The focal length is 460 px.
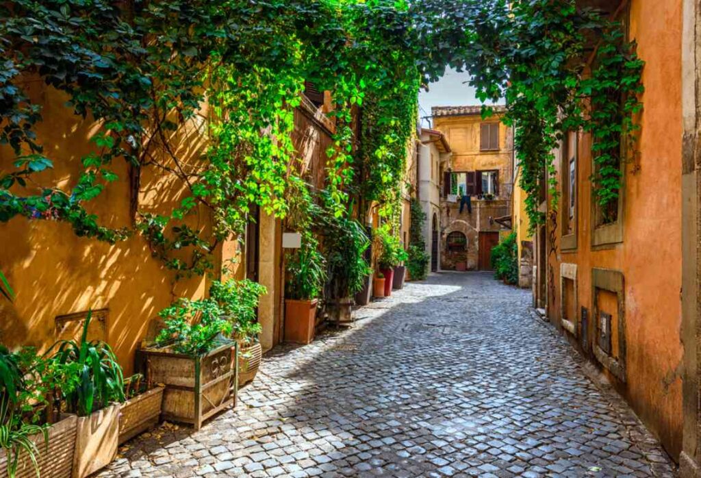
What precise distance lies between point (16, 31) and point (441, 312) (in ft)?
29.9

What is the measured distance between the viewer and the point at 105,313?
3711mm

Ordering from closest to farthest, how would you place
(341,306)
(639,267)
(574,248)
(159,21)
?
(159,21) < (639,267) < (574,248) < (341,306)

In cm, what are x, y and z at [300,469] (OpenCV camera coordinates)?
(-33, 153, 306)

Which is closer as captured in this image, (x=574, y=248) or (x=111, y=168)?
(x=111, y=168)

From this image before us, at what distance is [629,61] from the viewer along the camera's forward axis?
4051 mm

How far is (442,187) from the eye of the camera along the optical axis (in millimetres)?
27000

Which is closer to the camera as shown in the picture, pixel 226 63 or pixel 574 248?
pixel 226 63

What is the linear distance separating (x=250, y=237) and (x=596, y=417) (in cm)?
467

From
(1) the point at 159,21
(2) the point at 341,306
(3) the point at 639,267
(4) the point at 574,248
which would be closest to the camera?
(1) the point at 159,21

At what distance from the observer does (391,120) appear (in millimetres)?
4957

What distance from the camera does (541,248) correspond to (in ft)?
35.0

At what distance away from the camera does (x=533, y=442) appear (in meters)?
3.57

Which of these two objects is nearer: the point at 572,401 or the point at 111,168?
the point at 111,168

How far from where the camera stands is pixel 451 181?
2736 centimetres

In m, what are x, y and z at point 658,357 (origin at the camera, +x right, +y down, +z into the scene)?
(2.37, 0.91, 3.55)

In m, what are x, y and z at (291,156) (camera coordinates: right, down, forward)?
(-0.93, -1.30, 7.28)

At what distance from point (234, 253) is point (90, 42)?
9.97ft

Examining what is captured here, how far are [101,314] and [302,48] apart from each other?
9.33 ft

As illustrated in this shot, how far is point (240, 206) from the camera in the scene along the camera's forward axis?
16.3ft

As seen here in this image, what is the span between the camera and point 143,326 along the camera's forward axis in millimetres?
4129

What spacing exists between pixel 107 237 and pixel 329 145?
6.35 meters

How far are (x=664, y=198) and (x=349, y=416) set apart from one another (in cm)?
305
